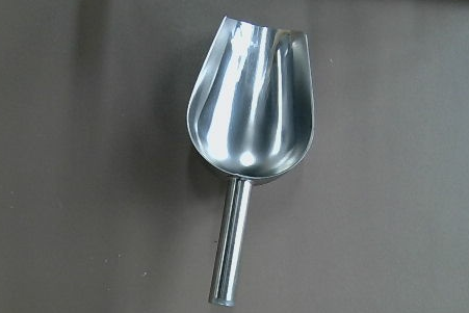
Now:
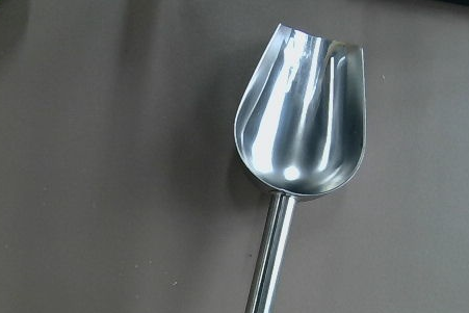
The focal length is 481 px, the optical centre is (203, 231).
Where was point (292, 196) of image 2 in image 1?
[247, 179]
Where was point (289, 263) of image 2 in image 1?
[253, 246]
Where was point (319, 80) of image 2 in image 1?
[268, 68]
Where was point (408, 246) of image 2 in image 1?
[366, 221]
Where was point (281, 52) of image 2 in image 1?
[228, 43]
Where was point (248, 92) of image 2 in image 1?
[199, 83]
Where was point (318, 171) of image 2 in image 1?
[272, 155]
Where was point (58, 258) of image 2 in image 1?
[29, 258]
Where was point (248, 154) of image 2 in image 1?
[203, 143]
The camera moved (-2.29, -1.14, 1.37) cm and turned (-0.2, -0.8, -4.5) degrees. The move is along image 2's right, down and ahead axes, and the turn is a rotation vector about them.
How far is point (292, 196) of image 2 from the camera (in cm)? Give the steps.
In image 1: (247, 179)
Lens distortion: small
Corrected for the turn = (247, 179) rotated by (0.2, 0.8, 4.5) degrees = (258, 181)
Parallax in x = 258 - 292 = -34 px
Pixels from centre = 258 - 203 = 55 px
Depth = (focal length * move right - pixels from centre * move ahead) / parallax = (481 * (-2.29) - 55 * 1.37) / (-34) = (-1101.49 - 75.35) / (-34) = -1176.84 / (-34) = 34.6 cm
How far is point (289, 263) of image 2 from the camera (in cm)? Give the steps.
In image 1: (253, 246)
Lens distortion: small
Corrected for the turn = (253, 246) rotated by (0.2, 0.8, 4.5) degrees = (259, 248)
Parallax in x = 259 - 289 = -30 px
Pixels from centre = 259 - 203 = 56 px
Depth = (focal length * move right - pixels from centre * move ahead) / parallax = (481 * (-2.29) - 56 * 1.37) / (-30) = (-1101.49 - 76.72) / (-30) = -1178.21 / (-30) = 39.3 cm
